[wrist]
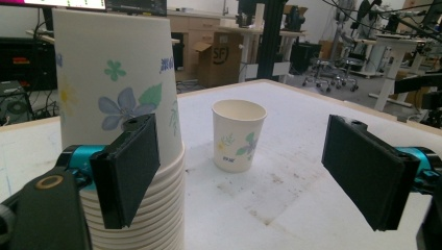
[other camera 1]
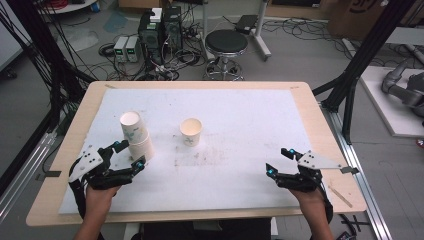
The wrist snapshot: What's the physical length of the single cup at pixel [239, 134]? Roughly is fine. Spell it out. One hundred millimetres.
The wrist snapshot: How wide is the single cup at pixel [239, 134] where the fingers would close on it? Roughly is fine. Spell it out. Fifty-six millimetres.
